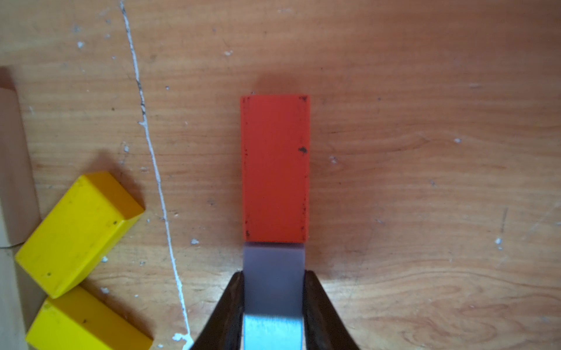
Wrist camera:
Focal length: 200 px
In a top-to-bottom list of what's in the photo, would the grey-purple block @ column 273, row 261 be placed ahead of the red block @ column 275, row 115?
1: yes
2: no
2

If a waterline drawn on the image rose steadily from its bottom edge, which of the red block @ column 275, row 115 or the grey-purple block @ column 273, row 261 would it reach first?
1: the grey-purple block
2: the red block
1

